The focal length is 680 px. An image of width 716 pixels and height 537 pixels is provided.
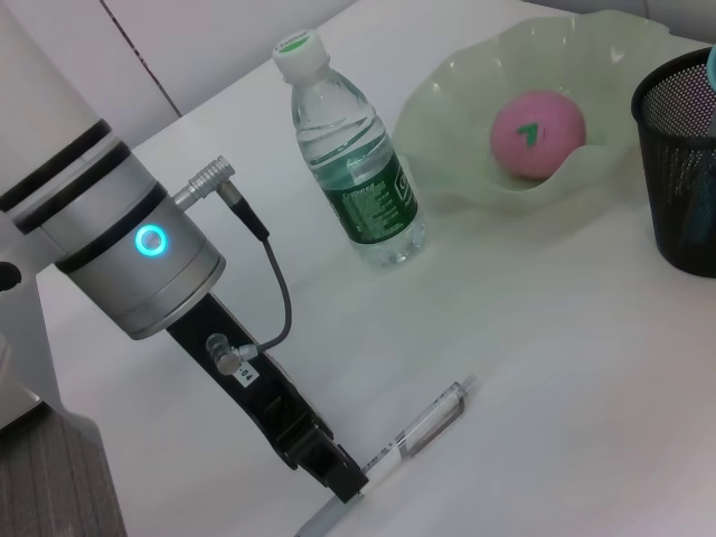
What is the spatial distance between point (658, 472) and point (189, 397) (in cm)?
32.2

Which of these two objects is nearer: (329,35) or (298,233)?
(298,233)

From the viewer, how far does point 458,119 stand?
57.7 centimetres

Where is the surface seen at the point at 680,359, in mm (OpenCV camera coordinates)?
(172, 49, 373)

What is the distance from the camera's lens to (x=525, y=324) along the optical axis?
1.410 ft

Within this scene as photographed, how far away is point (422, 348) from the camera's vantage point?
449 millimetres

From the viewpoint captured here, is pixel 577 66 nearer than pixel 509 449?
No

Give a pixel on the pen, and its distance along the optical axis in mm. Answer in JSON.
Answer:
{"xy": [420, 430], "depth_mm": 399}

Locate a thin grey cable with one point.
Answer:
(288, 302)

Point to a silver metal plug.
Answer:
(209, 180)

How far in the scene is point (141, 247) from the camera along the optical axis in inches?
10.86

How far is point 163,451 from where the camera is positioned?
47.7cm

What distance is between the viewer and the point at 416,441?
1.303ft

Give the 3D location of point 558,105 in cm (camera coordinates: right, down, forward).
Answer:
(13.7, -11.7, 48.6)

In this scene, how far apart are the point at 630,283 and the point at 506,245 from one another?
9.4 centimetres

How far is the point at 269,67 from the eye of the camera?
0.88 metres

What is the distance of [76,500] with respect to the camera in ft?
5.11

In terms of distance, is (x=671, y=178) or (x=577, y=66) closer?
(x=671, y=178)

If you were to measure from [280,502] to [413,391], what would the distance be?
105 mm

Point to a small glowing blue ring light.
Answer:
(149, 239)

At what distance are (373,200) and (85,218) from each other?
9.38 inches
